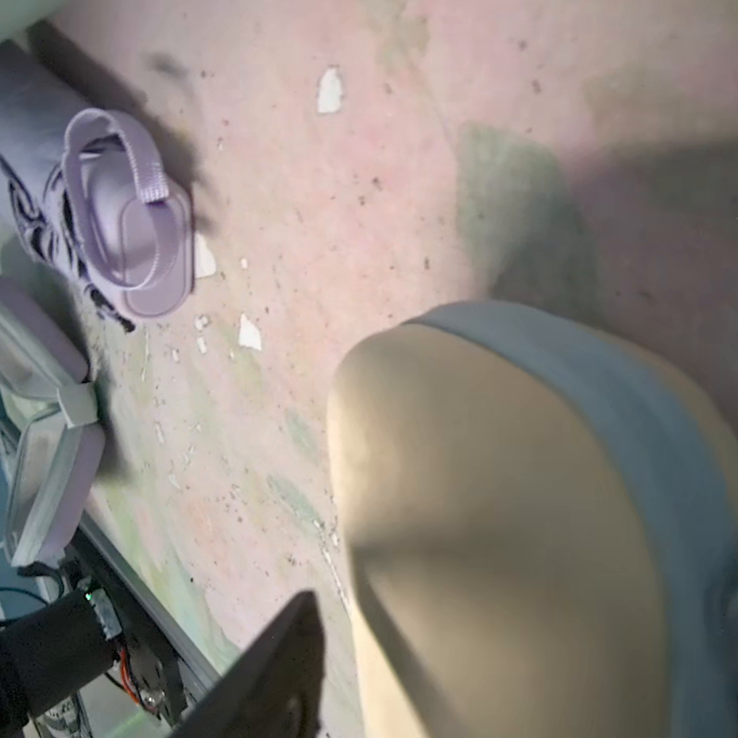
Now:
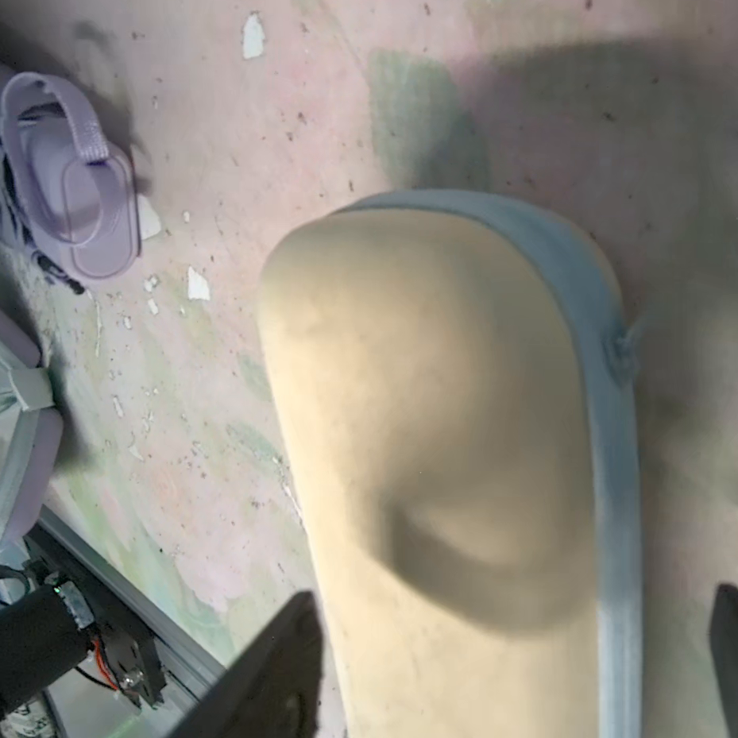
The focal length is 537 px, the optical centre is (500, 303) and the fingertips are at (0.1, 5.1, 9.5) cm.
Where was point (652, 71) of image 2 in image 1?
out of view
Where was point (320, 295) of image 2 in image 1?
[374, 435]
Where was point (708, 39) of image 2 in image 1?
out of view
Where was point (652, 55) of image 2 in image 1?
out of view
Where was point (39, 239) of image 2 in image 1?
[93, 275]
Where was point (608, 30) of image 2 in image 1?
out of view
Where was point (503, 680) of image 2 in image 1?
out of view
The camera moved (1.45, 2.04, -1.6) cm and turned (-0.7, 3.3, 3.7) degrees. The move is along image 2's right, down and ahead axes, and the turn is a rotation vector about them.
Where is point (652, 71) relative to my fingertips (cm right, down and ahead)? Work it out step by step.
Same point in image 1: out of view, so can't triangulate
Estimated depth ≈ 9.6 cm
Right of the camera ≈ 2.7 cm
Down from the camera ≈ -3.9 cm
From the fingertips = (right, down, depth) - fingertips = (2.7, -3.9, 9.6) - (0.1, 5.1, 9.5) = (2.6, -9.0, 0.1) cm
Would the fingertips close on that exact spot? no
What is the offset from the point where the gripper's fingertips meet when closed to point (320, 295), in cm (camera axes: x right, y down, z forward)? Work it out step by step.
Same point in image 1: (374, 435)
Lens distortion: small
Corrected for the turn = (374, 435) rotated by (0.7, -3.3, -3.7) degrees = (350, 439)
Shift in y = 439 - 295 = 144 px
Pixels from centre = 439 - 303 = 136 px
Depth = (focal length · move down - pixels from centre · move ahead) / shift = (537 · 2.04 - 136 · (-1.6)) / 144 = (1095.48 - (-217.6)) / 144 = 1313.08 / 144 = 9.1 cm
Right of the camera = (x - centre x) · depth / focal length = (320 - 500) · 9.1 / 537 = -3.1 cm
Down from the camera = (y - centre y) · depth / focal length = (295 - 303) · 9.1 / 537 = -0.1 cm
From the fingertips = (right, down, depth) - fingertips = (-3.1, -0.1, 9.1) - (0.1, 5.1, 9.5) = (-3.2, -5.2, -0.4) cm
Would the fingertips close on that exact spot? no
